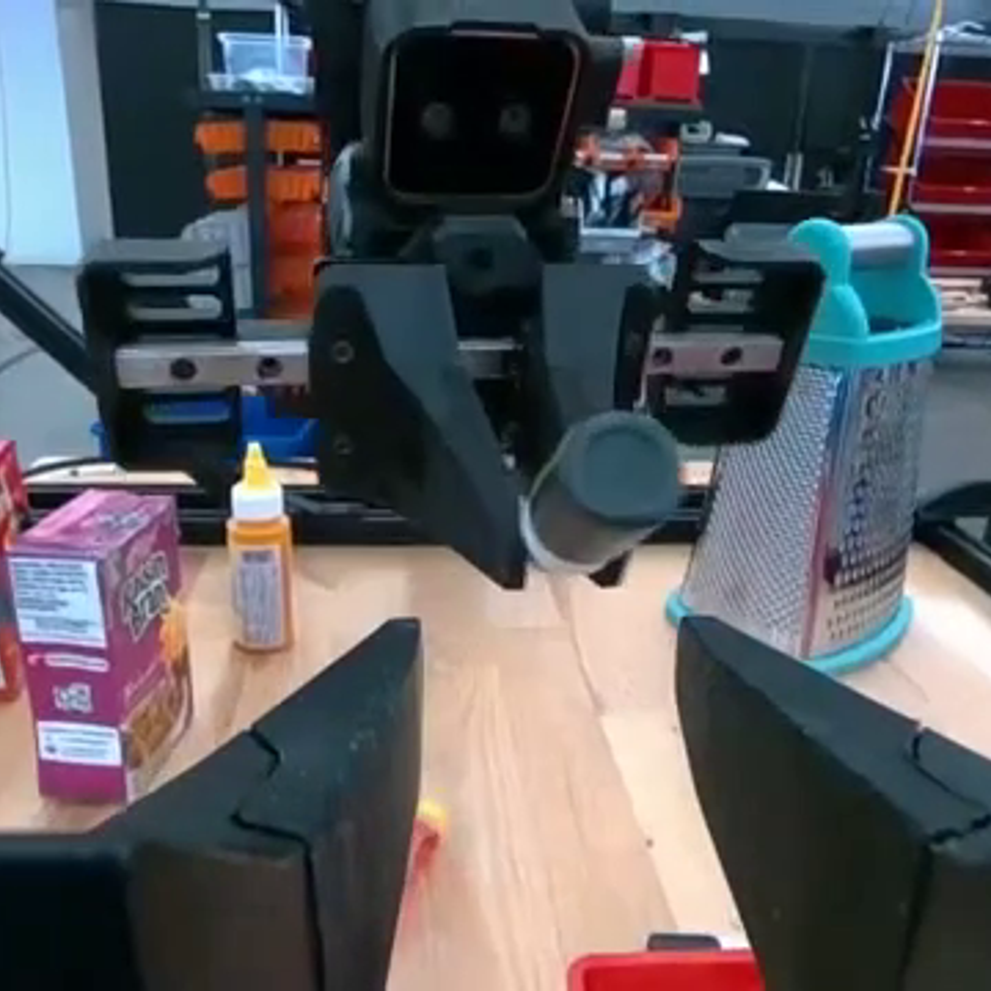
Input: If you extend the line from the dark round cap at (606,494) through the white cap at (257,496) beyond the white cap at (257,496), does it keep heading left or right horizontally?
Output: left
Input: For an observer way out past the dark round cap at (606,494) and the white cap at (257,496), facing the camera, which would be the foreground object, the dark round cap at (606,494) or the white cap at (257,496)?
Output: the white cap
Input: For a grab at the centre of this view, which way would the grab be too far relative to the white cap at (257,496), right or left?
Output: right
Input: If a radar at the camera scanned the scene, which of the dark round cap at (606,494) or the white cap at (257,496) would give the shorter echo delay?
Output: the dark round cap
